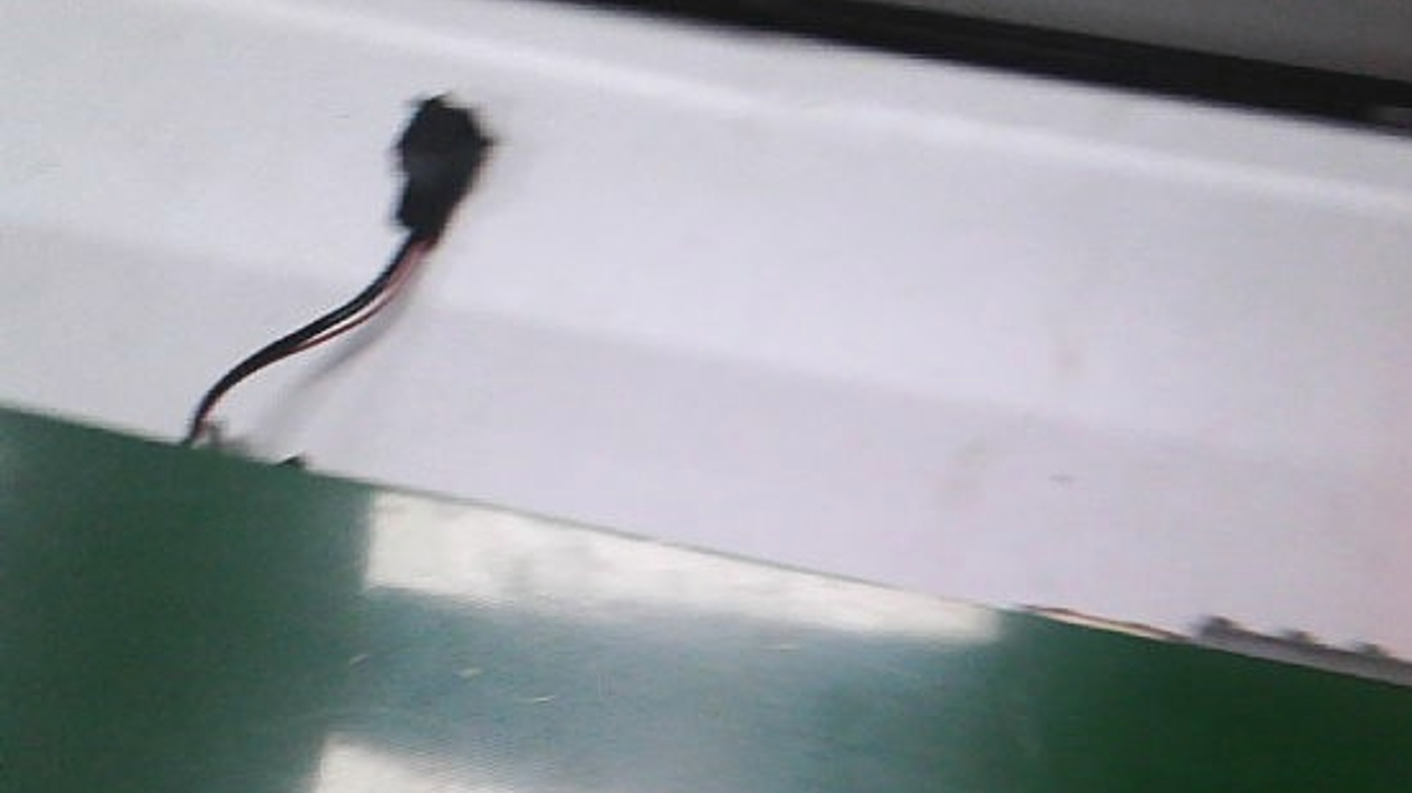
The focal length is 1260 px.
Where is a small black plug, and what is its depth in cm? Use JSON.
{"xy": [442, 150], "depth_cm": 35.8}
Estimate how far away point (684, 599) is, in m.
0.250
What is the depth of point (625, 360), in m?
0.346
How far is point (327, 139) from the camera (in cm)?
37.8
